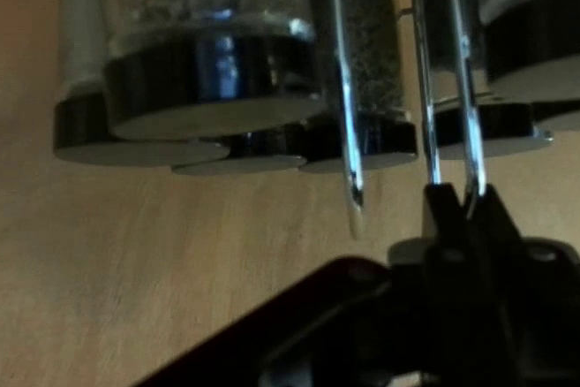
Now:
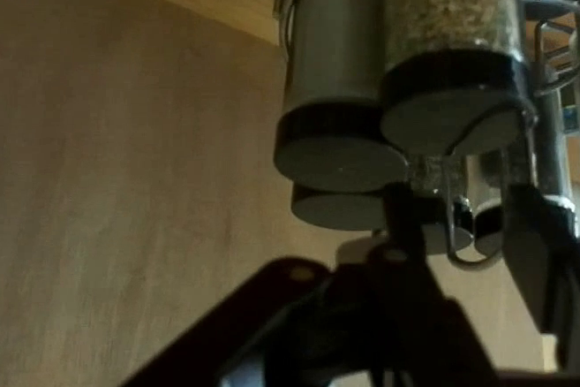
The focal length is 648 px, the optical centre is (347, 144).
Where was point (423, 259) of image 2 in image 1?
on the gripper
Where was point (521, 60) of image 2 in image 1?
moved
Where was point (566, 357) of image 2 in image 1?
on the gripper
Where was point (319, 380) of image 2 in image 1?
on the gripper
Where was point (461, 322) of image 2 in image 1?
on the gripper
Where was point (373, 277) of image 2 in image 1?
on the gripper
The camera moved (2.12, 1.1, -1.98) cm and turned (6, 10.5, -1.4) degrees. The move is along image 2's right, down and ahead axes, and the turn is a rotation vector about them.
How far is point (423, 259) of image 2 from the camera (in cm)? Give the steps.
In image 1: it moves with the camera, so can't triangulate
Depth ≈ 12.8 cm
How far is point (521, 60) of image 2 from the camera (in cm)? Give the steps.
In image 1: it moved, so can't triangulate
Depth ≈ 17.1 cm
